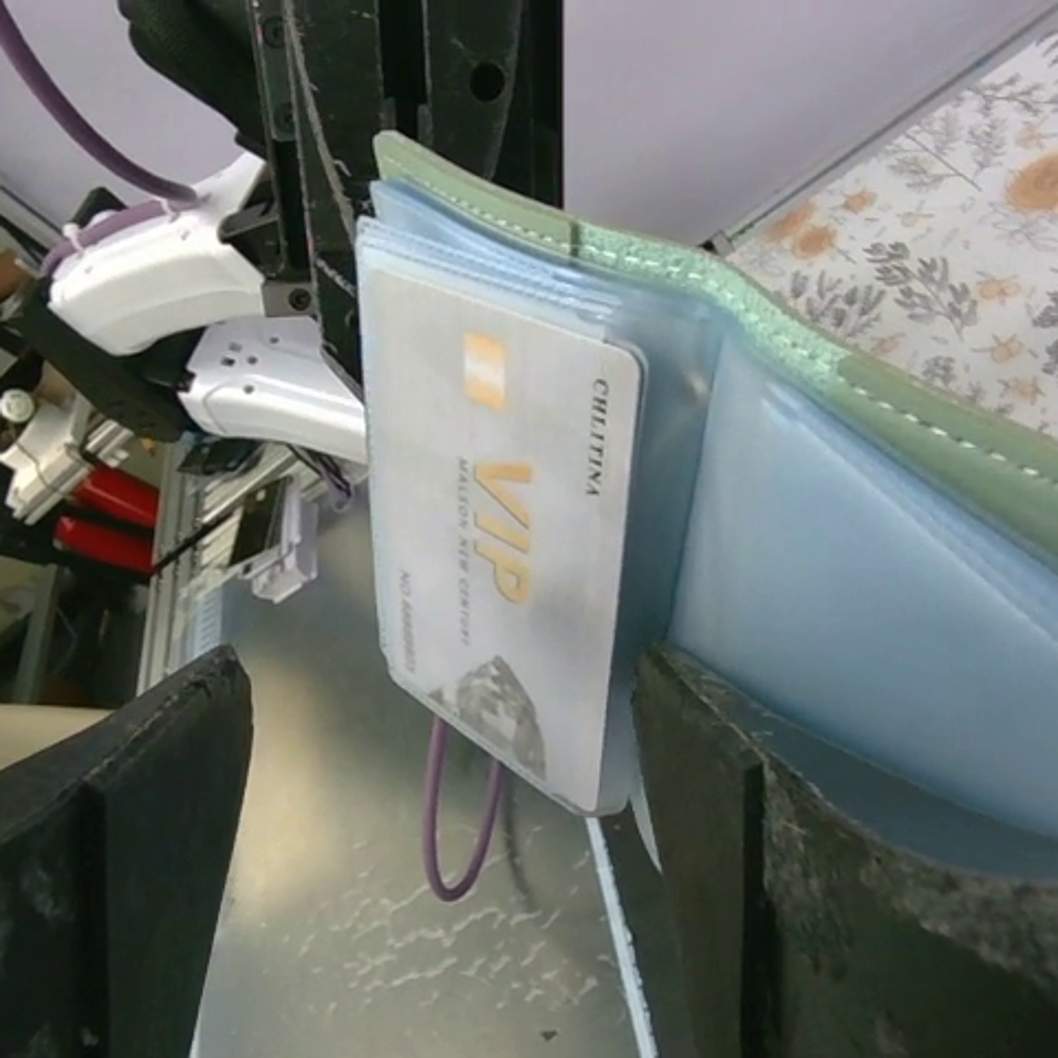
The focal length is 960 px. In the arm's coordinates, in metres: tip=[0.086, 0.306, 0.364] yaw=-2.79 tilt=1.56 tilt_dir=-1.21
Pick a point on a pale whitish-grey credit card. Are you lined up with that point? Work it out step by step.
Pale whitish-grey credit card: pixel (499, 391)
Going straight down, the gripper lands at: (507, 698)
Error right in the image ≈ 0.029 m
Error up in the image ≈ 0.021 m
Image right, in the arm's axes = (cos(yaw), sin(yaw)) = (cos(-2.79), sin(-2.79)) = (-0.939, -0.344)
Image up, in the arm's axes = (-sin(yaw), cos(yaw)) = (0.344, -0.939)
Move = error right · image right + error up · image up = 0.029 · (-0.939, -0.344) + 0.021 · (0.344, -0.939) = (-0.020, -0.030) m
New position = tip + move = (0.086, 0.306) + (-0.020, -0.030) = (0.066, 0.276) m
Distance to move = √((-0.020)² + (-0.030)²) = 0.036 m
Lined up (within 0.02 m)? 0.036 ≥ 0.02, so no
